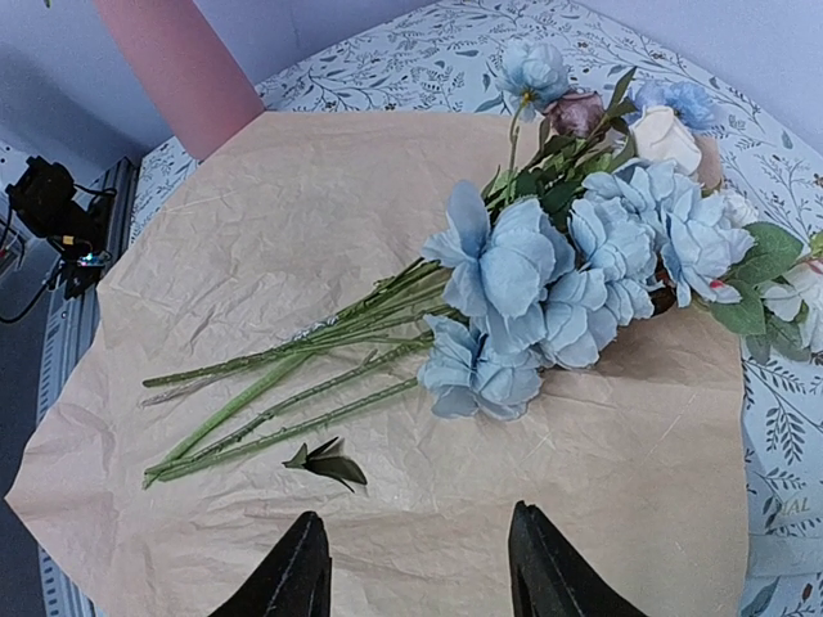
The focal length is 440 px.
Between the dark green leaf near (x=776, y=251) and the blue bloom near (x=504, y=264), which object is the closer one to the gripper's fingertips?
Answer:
blue bloom
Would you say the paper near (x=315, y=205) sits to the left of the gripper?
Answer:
Yep
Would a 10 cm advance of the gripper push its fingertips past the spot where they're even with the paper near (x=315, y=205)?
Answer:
Nope
